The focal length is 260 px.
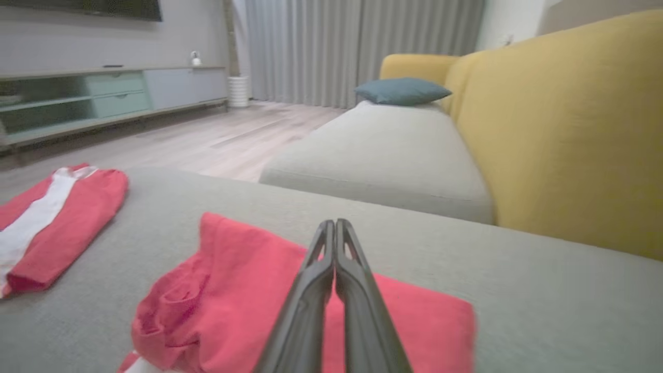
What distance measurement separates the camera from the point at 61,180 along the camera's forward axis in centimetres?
34.3

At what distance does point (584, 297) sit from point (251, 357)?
30.6cm

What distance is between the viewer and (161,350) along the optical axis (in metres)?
0.15

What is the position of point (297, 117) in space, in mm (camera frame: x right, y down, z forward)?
(-394, -1022, 2900)

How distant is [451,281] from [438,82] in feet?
8.68

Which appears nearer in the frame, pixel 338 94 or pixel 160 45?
pixel 160 45

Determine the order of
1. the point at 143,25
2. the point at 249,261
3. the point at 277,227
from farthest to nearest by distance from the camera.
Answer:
1. the point at 143,25
2. the point at 277,227
3. the point at 249,261

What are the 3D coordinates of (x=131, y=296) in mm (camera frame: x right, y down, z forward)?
(-176, 79, 219)

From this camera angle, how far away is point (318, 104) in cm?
375.2

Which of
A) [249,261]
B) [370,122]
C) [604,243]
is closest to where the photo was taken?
[249,261]

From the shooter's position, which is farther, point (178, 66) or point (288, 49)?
point (288, 49)

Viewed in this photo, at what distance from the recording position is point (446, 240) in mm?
313

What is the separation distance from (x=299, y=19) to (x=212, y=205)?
12.712 feet

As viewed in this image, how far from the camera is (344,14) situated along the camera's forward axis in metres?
3.16

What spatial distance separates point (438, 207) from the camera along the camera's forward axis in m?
0.53

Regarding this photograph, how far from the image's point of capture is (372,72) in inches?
133.07

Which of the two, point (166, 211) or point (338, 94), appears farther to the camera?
point (338, 94)

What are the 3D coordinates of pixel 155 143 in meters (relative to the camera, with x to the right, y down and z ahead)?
(-1.315, -0.473, 1.876)

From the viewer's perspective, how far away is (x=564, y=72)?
40.1 centimetres

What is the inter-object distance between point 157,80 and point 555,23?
107.49 inches

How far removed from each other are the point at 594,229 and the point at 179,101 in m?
2.92

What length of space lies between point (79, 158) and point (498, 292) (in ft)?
7.33

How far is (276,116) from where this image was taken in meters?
2.91
